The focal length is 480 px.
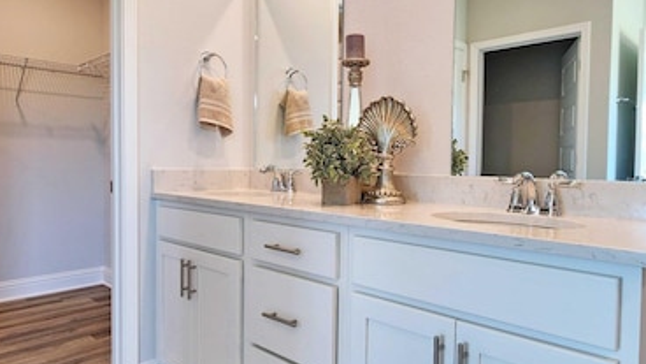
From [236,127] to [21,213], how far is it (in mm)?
2024

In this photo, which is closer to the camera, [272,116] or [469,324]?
[469,324]

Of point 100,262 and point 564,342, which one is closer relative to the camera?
point 564,342

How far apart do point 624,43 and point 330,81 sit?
1123mm

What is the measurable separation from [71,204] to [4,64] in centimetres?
110

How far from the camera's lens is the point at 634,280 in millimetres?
891

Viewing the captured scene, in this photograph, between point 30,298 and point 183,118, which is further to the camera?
point 30,298

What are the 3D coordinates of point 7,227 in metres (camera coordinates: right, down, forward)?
(-2.24, 0.32, 3.36)

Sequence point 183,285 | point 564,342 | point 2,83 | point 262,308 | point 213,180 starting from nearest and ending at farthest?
point 564,342
point 262,308
point 183,285
point 213,180
point 2,83

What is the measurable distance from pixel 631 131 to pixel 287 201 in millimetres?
1137

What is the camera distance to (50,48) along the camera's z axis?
3.51m

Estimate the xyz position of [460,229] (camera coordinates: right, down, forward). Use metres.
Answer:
(0.31, 0.11, 1.11)

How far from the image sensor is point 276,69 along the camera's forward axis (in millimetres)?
2397

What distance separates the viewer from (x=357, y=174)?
1697 millimetres

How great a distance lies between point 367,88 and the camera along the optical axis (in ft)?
6.66

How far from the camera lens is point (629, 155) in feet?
4.59

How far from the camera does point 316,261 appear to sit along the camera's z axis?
4.77 ft

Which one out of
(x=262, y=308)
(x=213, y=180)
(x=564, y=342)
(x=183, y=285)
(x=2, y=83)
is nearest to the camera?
(x=564, y=342)

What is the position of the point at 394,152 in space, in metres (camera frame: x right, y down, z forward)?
(0.27, -0.12, 1.89)

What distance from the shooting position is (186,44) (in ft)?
7.44

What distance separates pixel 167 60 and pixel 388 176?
3.82ft

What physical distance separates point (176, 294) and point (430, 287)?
125 cm

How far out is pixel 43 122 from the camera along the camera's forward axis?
351cm
